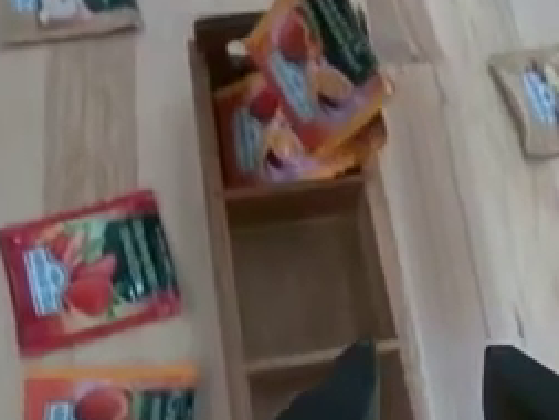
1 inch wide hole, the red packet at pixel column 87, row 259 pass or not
no
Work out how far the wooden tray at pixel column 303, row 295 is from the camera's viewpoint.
Around 34.7 centimetres.
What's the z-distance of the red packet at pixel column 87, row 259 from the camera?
Estimated at 34.2 centimetres.
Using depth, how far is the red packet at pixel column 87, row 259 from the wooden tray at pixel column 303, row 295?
Roughly 10.5 centimetres.
